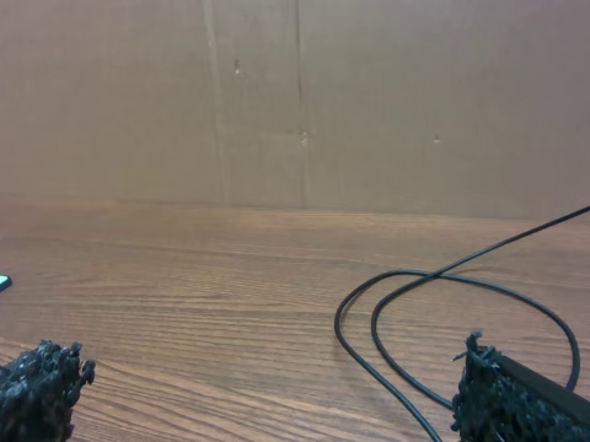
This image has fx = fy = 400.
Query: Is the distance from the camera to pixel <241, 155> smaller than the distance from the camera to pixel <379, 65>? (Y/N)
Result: N.
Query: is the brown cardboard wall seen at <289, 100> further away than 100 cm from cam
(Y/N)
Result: N.
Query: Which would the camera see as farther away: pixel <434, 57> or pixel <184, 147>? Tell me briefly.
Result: Pixel <184, 147> lies farther out.
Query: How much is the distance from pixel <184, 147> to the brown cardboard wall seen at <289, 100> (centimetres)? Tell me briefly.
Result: Close to 20.6 cm.
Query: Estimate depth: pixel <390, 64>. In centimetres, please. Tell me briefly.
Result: Estimated at 54.9 cm.
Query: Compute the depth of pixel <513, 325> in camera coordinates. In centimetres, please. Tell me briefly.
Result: Depth: 38.3 cm.
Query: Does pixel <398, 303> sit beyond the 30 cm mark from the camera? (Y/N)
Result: Y.
